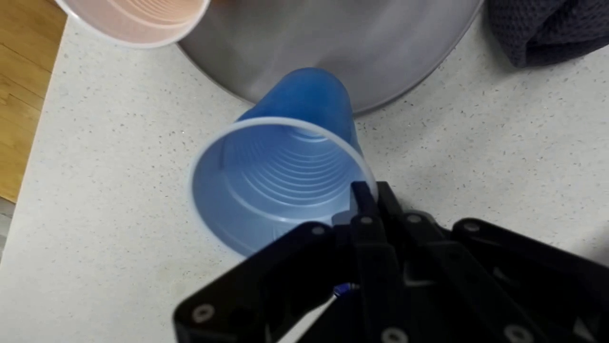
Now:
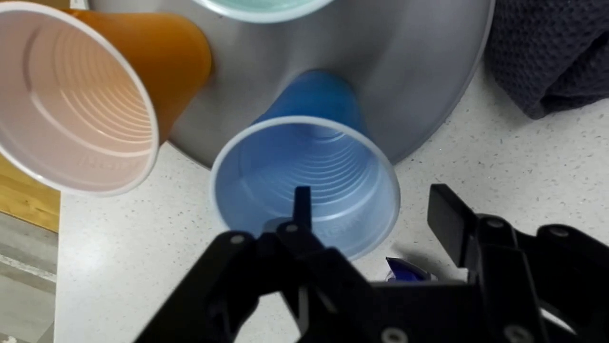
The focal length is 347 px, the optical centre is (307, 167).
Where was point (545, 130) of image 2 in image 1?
[520, 87]
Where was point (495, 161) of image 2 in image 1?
[475, 111]
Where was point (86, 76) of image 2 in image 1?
out of view
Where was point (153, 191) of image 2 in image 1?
[149, 105]
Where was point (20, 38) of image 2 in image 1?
out of view
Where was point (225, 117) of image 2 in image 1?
[240, 33]
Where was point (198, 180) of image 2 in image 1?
[197, 98]
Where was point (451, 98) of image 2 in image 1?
[450, 41]
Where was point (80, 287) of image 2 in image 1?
[44, 208]
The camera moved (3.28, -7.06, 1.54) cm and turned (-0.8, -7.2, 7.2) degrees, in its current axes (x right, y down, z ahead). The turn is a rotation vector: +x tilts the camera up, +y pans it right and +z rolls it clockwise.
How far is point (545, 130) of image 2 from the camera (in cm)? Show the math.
In image 1: (520, 87)
Lens distortion: small
Corrected for the turn = (520, 87) rotated by (0.8, 7.2, -7.2) degrees = (573, 43)
Disparity in y = 43 - 130 = -87 px
Pixels from centre = 43 - 167 = -124 px
Depth = (focal length * move down - pixels from centre * move ahead) / disparity = (347 * (-7.06) - (-124) * 1.54) / (-87) = (-2449.82 - (-190.96)) / (-87) = -2258.86 / (-87) = 26.0 cm
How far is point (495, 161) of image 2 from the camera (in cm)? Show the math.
In image 1: (475, 111)
Lens distortion: small
Corrected for the turn = (475, 111) rotated by (0.8, 7.2, -7.2) degrees = (524, 77)
Disparity in y = 77 - 161 = -84 px
Pixels from centre = 77 - 167 = -90 px
Depth = (focal length * move down - pixels from centre * move ahead) / disparity = (347 * (-7.06) - (-90) * 1.54) / (-84) = (-2449.82 - (-138.6)) / (-84) = -2311.22 / (-84) = 27.5 cm
